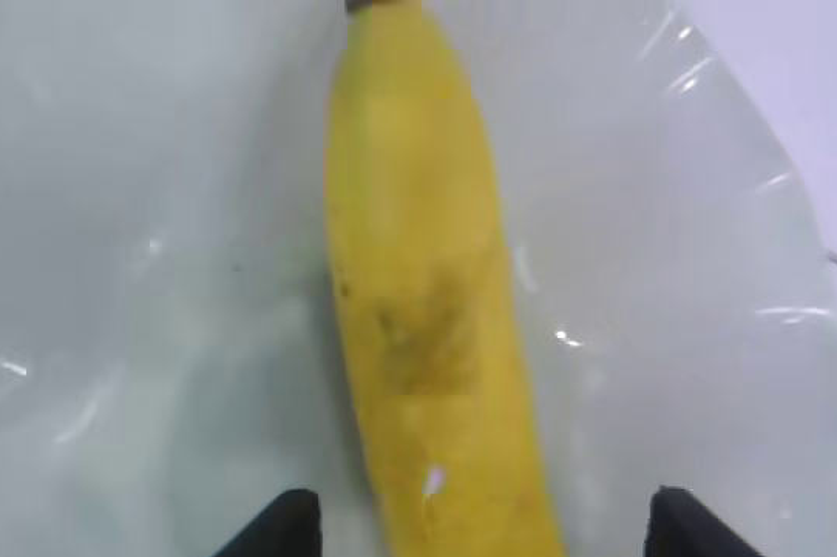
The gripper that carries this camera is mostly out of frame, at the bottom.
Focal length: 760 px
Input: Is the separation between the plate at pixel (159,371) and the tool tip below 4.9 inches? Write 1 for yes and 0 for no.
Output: 1
